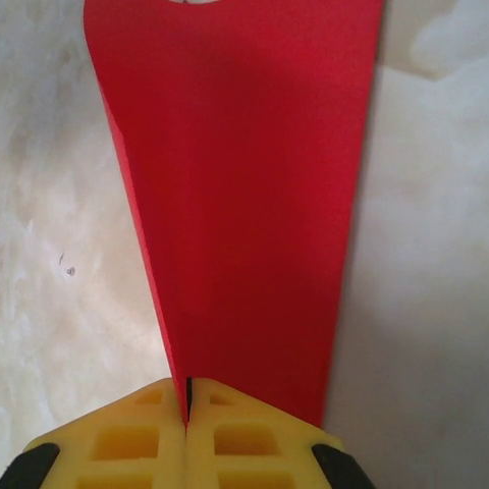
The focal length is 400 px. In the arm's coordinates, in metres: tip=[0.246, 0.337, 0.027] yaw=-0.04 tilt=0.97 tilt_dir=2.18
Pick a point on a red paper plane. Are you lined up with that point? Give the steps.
Red paper plane: pixel (247, 204)
Spot straight below the gripper: (230, 394)
Error right in the image ≈ 0.012 m
Error up in the image ≈ 0.049 m
Image right, in the arm's axes = (cos(yaw), sin(yaw)) = (cos(-0.04), sin(-0.04)) = (0.999, -0.040)
Image up, in the arm's axes = (-sin(yaw), cos(yaw)) = (0.040, 0.999)
Move = error right · image right + error up · image up = 0.012 · (0.999, -0.040) + 0.049 · (0.040, 0.999) = (0.014, 0.048) m
New position = tip + move = (0.246, 0.337) + (0.014, 0.048) = (0.260, 0.385) m
Length of the move = √(0.014² + 0.048²) = 0.050 m
Lined up (within 0.02 m)? 0.050 ≥ 0.02, so no
